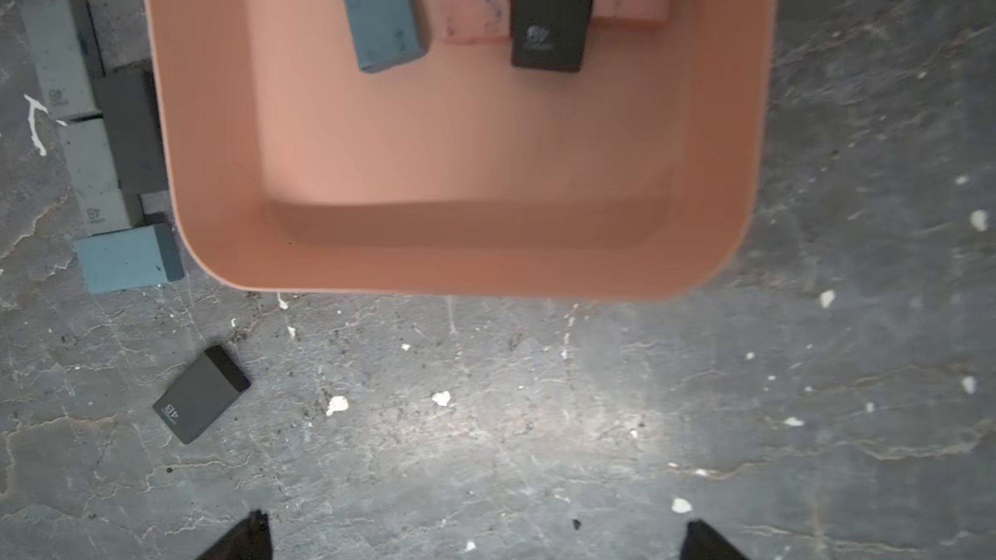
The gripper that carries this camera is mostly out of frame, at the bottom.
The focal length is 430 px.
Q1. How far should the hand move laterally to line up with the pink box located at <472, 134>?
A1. left by 0.2 in

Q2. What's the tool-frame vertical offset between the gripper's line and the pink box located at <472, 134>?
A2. up by 2.6 in

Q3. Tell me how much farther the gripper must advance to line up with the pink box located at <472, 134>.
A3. 4.6 in

